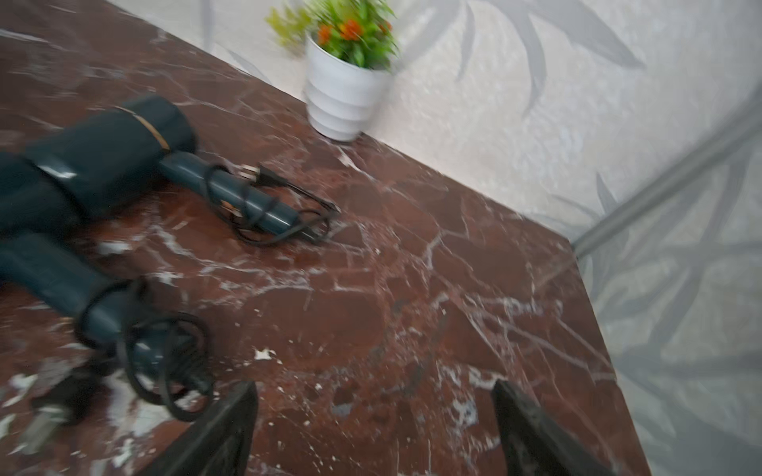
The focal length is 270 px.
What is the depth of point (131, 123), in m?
0.23
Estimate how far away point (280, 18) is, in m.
0.42
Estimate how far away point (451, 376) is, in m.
0.27
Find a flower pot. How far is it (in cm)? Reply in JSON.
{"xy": [347, 88], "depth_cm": 37.2}
